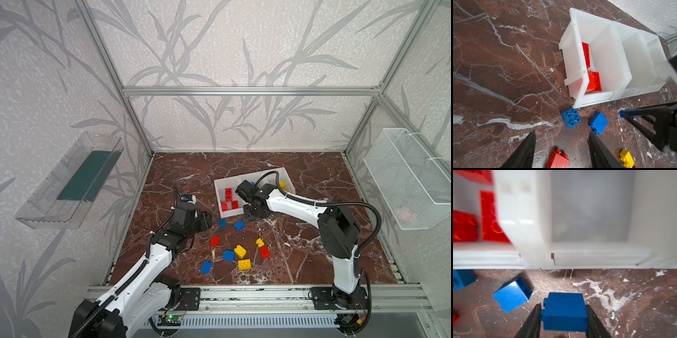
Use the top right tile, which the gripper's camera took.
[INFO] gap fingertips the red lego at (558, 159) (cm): 11
